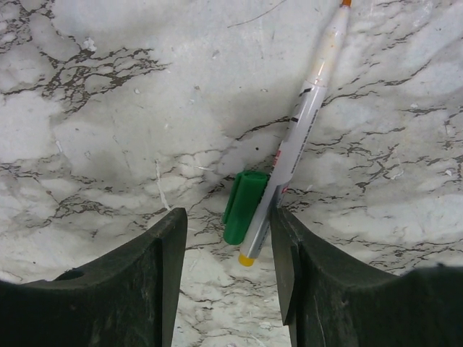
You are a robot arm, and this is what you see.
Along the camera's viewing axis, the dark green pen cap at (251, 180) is 15 centimetres out.
